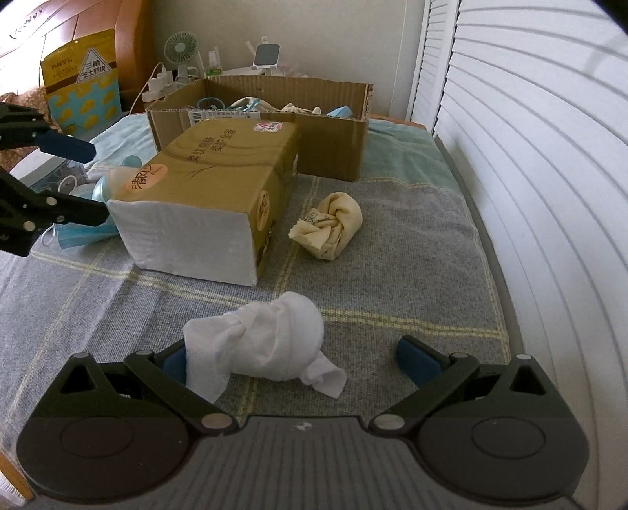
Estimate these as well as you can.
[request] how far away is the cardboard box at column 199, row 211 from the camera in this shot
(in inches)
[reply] Around 5.5 in.
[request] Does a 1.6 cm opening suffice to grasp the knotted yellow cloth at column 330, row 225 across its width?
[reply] No.
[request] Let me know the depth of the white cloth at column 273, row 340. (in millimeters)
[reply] Around 121 mm.
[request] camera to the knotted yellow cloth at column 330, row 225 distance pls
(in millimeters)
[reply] Around 189 mm.
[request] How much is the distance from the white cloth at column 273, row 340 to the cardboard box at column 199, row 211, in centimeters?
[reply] Around 7.5 cm.
